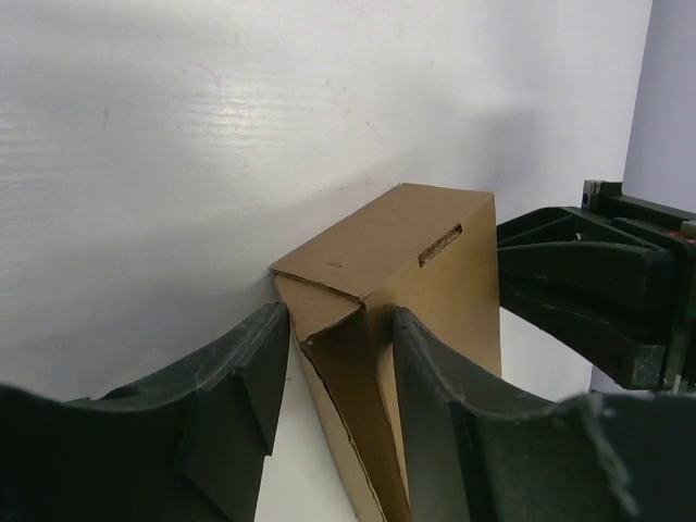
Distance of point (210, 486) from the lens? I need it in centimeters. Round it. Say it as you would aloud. seven centimetres
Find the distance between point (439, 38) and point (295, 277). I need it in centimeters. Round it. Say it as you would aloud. fifteen centimetres
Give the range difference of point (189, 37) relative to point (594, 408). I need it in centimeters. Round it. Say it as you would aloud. ten centimetres
